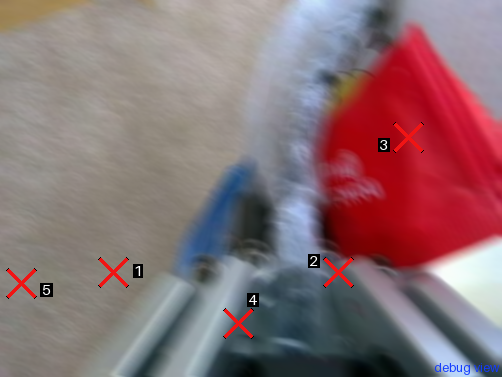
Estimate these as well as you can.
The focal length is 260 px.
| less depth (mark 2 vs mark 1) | mark 2 |
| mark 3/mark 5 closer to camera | mark 3 |
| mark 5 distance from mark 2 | 15.7 inches |
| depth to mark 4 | 3.2 inches |
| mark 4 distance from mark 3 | 2.6 inches |
